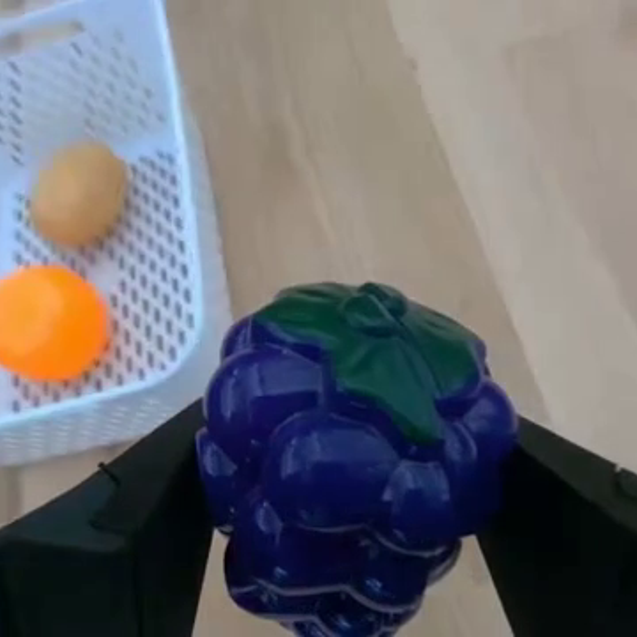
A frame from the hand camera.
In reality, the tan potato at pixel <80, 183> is 0.042 meters wide.
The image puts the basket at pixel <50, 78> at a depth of 0.287 meters.
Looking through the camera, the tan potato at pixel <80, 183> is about 0.280 meters away.
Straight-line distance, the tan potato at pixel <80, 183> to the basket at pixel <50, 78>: 0.058 meters.
